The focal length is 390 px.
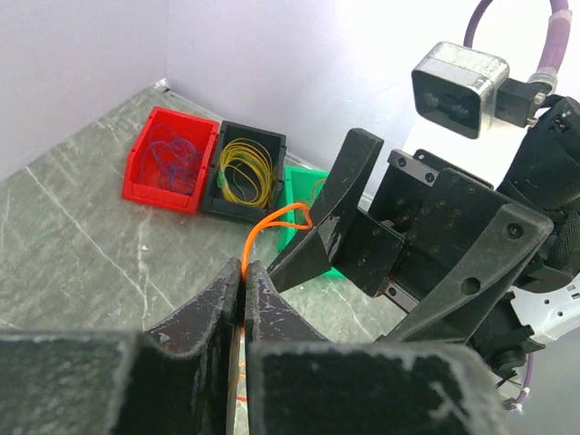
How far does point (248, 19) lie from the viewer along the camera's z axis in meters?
0.718

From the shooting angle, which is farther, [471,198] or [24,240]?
[24,240]

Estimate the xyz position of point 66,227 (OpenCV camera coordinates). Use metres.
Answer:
(-0.340, 0.016, 0.569)

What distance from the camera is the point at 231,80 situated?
2.670ft

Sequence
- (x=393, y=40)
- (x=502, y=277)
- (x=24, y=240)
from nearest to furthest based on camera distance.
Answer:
(x=502, y=277)
(x=24, y=240)
(x=393, y=40)

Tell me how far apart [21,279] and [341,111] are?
60.5 centimetres

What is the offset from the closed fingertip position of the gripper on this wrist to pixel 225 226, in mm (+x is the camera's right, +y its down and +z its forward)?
(-93, -4, 508)

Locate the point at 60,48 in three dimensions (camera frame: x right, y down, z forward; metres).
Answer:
(-0.353, -0.260, 0.574)

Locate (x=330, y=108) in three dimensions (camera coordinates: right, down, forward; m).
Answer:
(0.077, -0.212, 0.768)

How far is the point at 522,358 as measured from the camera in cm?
51.5

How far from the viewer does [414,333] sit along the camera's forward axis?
0.626 feet

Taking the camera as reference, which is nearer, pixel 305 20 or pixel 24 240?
pixel 24 240

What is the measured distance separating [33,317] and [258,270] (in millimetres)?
492

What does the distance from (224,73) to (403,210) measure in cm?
66.2

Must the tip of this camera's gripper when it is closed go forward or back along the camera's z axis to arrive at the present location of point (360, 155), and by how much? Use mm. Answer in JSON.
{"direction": "forward", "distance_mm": 92}

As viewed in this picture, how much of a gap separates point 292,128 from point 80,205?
0.444m

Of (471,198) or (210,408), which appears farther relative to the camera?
(471,198)

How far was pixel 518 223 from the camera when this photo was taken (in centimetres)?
18.3

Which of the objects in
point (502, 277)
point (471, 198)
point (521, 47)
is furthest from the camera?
point (521, 47)

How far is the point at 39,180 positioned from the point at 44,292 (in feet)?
0.678

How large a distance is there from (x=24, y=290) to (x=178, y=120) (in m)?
0.366

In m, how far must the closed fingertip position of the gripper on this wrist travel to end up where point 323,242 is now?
0.109

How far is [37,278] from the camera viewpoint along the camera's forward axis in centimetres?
51.0

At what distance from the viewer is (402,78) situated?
0.682m

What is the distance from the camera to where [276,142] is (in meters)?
0.723

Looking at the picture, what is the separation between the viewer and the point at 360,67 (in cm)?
69.6

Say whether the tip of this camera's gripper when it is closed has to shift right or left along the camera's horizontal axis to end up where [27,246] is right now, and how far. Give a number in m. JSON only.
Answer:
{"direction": "left", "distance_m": 0.360}
